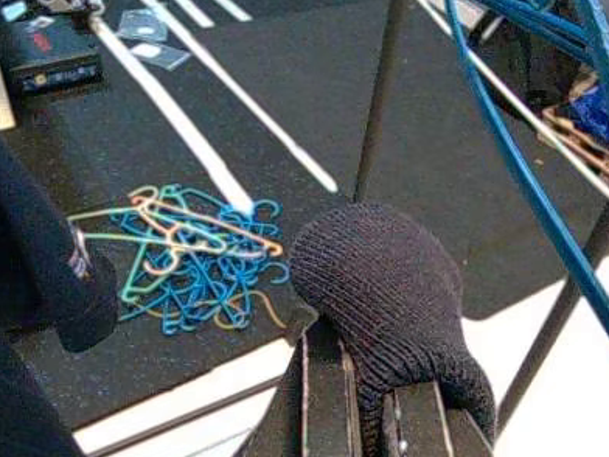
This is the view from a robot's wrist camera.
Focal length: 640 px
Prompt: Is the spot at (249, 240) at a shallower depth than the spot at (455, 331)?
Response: nope

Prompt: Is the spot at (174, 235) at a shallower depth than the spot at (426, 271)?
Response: nope

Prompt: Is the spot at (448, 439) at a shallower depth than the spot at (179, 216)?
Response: yep

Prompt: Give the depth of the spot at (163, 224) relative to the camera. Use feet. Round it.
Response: 4

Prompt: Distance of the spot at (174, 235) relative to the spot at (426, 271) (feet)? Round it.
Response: 4

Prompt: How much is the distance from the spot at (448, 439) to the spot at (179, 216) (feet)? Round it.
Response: 4

